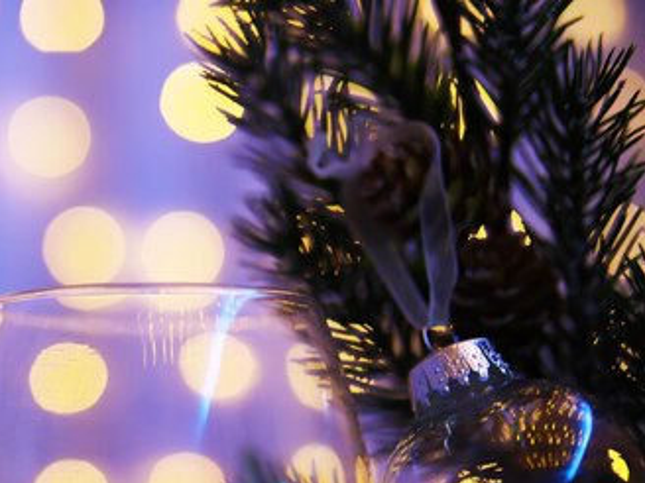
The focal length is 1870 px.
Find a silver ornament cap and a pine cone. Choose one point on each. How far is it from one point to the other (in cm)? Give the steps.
Silver ornament cap: pixel (457, 372), depth ≈ 43.8 cm
Pine cone: pixel (506, 295), depth ≈ 47.1 cm
Gap across the image ≈ 2.8 cm
Depth gap = 47.1 - 43.8 = 3.3 cm
Straight-line distance = √(gap across the image² + depth gap²) = √(2.8² + 3.3²) = 4.3 cm
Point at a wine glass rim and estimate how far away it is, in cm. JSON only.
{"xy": [148, 293], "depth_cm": 39.4}
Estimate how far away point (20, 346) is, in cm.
40.3
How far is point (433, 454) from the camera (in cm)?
42.9
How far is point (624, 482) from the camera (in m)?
0.418
